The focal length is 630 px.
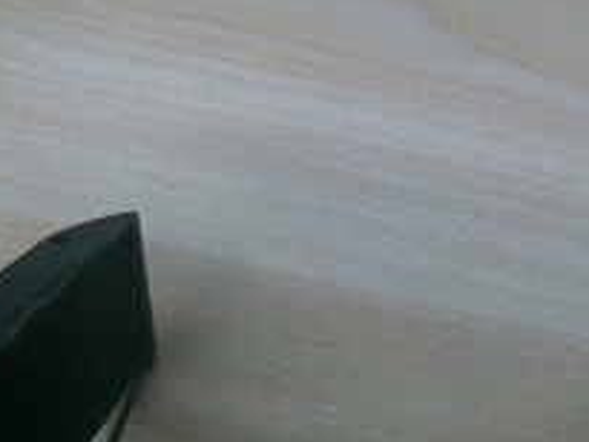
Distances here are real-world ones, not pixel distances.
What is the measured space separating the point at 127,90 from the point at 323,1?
43mm

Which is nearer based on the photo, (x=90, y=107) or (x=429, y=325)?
(x=429, y=325)

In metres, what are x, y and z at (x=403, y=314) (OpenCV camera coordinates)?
(0.018, 0.015, 0.100)

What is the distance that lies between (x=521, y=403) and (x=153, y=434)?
5.5cm

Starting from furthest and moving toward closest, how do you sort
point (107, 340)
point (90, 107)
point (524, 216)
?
point (90, 107), point (524, 216), point (107, 340)

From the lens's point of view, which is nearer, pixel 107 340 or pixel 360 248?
pixel 107 340

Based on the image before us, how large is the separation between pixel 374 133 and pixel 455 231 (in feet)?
0.080

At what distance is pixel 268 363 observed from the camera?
0.327 feet

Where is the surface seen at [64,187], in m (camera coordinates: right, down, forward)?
(-0.040, -0.006, 0.119)

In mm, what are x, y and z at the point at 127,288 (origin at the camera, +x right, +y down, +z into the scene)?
(-20, 8, 82)

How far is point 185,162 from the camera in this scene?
11.8 centimetres

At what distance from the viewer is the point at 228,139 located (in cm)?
11.9

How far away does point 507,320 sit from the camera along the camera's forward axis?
9.7 cm

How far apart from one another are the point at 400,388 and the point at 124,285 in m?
0.043

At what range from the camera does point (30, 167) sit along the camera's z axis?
121mm

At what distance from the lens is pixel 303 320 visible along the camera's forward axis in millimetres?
102

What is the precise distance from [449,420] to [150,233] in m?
0.059

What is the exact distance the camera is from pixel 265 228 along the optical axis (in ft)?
0.360

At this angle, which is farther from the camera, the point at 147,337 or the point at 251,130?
the point at 251,130

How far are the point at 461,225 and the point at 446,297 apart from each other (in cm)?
1.3

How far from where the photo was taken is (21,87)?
0.130 metres

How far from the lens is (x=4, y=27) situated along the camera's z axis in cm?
13.8

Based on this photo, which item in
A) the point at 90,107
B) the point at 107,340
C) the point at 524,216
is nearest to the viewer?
the point at 107,340
